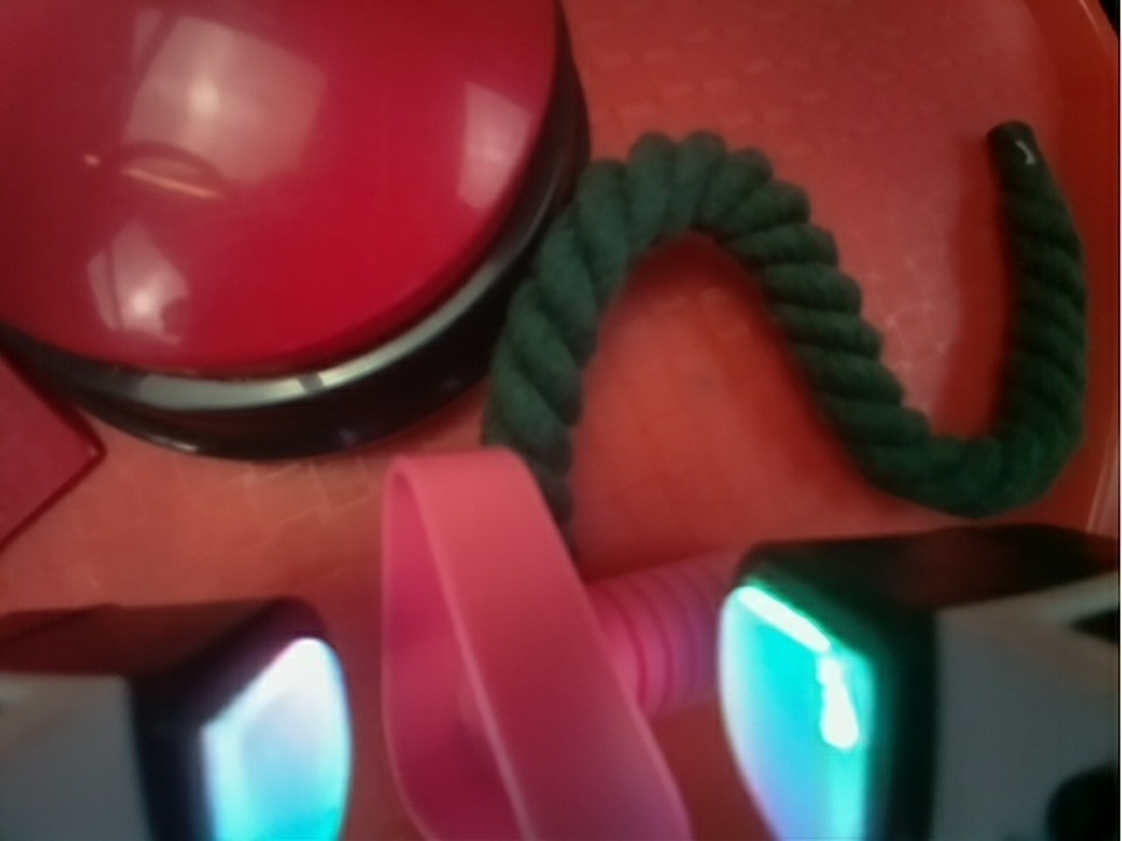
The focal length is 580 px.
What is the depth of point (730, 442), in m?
0.092
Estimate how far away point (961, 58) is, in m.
0.104
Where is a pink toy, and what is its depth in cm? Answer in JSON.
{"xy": [528, 678], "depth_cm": 4.8}
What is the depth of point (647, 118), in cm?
9.5
